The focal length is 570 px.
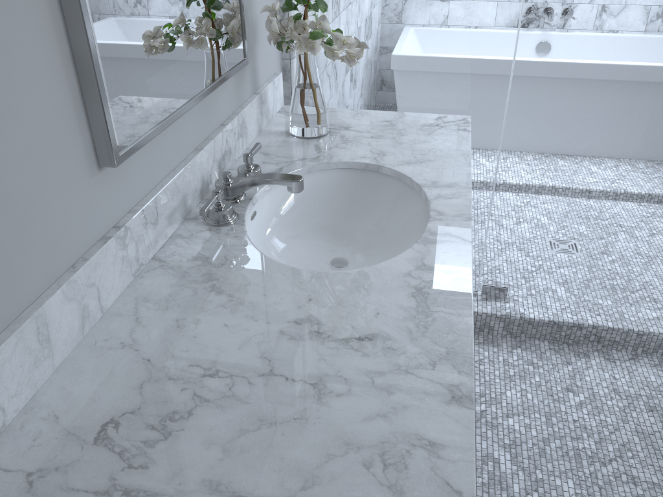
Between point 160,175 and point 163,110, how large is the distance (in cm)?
14

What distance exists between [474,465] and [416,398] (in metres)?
0.13

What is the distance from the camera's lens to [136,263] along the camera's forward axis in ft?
3.52

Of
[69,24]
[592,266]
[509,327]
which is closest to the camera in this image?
[69,24]

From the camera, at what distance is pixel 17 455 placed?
0.73m

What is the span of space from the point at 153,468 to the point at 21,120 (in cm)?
49

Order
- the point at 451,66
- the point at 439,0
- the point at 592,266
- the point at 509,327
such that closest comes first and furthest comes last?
the point at 509,327 < the point at 592,266 < the point at 451,66 < the point at 439,0

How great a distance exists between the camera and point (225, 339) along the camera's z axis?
0.92 metres

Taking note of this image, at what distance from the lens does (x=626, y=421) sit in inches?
74.2

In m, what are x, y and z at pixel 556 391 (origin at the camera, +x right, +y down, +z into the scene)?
(0.78, 0.50, 2.00)

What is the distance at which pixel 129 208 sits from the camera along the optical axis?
1.06 m

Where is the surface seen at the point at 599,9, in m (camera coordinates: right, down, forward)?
(2.36, -2.10, 5.05)

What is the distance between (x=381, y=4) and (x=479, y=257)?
3118mm

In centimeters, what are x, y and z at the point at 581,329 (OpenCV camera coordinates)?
(94, 31, 216)

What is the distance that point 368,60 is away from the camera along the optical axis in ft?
17.8

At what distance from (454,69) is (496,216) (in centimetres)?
142

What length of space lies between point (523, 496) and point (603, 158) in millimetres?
3608

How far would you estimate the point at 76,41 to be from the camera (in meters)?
0.85

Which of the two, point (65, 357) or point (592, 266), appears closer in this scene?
point (65, 357)

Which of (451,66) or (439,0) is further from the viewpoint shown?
(439,0)

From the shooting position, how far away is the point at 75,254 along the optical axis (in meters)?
0.92

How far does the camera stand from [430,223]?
124 cm

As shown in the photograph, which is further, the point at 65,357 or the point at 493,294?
the point at 493,294
